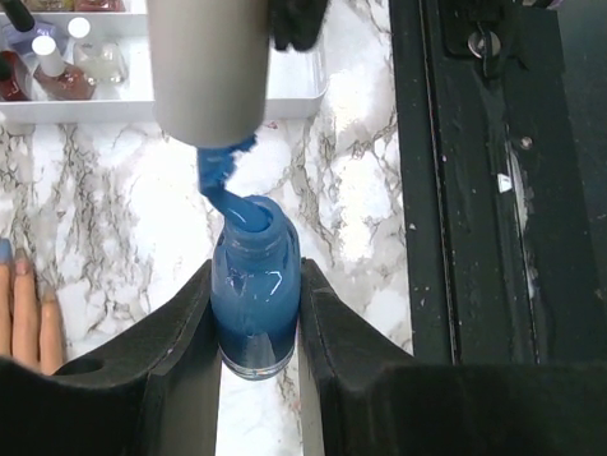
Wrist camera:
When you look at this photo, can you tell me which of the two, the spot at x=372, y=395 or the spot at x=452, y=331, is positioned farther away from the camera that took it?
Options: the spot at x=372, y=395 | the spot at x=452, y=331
the spot at x=452, y=331
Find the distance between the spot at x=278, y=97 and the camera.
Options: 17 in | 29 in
17 in
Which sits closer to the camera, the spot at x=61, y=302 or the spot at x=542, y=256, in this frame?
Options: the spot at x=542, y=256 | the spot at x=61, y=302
the spot at x=61, y=302
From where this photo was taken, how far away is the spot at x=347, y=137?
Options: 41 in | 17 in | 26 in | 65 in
17 in
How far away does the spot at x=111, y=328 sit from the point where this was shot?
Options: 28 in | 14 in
14 in
